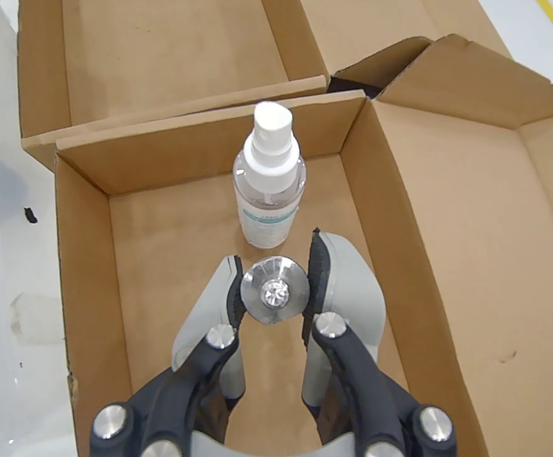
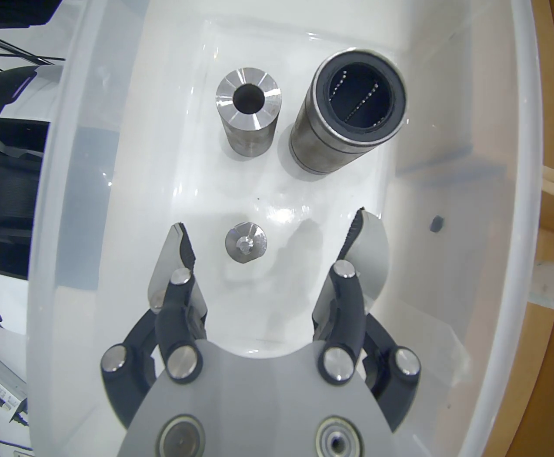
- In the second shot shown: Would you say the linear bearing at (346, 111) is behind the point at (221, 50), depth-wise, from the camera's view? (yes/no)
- No.
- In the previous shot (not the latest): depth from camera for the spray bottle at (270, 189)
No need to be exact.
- Its depth is about 15 cm.
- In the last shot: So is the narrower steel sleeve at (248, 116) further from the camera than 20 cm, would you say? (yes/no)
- No.
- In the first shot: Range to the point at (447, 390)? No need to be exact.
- Somewhere near 17 cm.
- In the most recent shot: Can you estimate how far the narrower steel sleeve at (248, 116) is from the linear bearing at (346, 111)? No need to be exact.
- Somewhere around 6 cm.
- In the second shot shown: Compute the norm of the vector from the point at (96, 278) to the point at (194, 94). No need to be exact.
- Just about 17 cm.
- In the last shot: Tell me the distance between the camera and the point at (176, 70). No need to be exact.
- I'd estimate 16 cm.
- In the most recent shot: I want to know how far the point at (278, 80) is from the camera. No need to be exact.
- Somewhere near 16 cm.
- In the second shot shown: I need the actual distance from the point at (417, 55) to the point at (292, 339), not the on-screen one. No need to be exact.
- Roughly 26 cm.
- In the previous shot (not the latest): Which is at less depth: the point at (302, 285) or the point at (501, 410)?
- The point at (302, 285) is closer to the camera.
